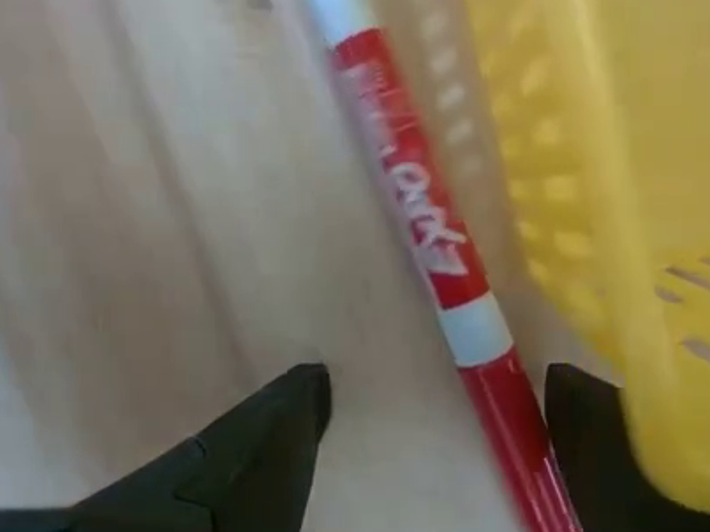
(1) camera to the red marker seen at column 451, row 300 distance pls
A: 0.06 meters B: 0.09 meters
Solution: B
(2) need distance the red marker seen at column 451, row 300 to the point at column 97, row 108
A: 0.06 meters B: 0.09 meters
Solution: A
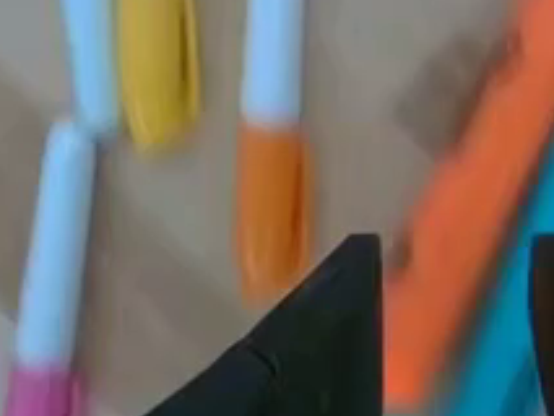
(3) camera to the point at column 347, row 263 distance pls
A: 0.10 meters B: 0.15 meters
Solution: A
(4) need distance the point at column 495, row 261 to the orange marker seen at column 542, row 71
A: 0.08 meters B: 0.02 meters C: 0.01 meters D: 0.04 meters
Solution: D
